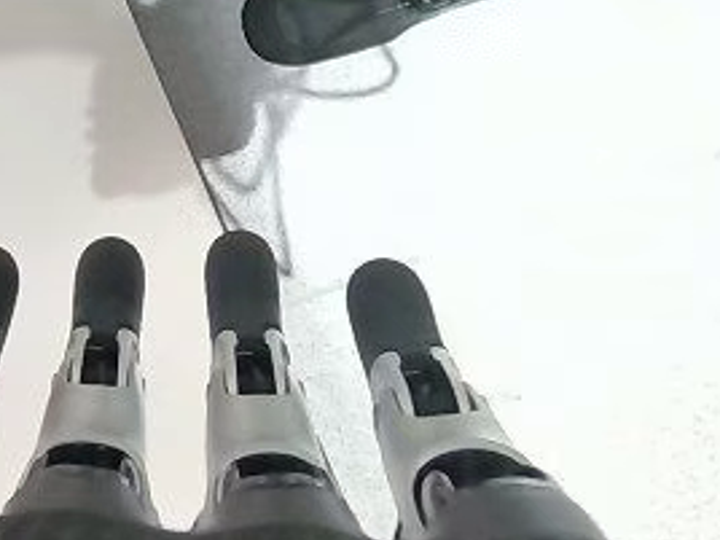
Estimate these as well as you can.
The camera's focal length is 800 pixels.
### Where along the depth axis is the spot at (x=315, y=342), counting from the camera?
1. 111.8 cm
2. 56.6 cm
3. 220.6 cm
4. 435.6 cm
2. 56.6 cm

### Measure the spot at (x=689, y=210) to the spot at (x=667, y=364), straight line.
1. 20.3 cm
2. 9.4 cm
2. 9.4 cm

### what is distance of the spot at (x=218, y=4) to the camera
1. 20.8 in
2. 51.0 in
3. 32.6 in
1. 20.8 in

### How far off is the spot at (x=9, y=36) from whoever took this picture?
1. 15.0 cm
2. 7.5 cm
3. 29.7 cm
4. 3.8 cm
3. 29.7 cm

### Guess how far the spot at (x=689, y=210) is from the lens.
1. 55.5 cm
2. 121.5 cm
1. 55.5 cm

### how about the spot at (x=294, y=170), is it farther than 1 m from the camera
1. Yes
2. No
2. No

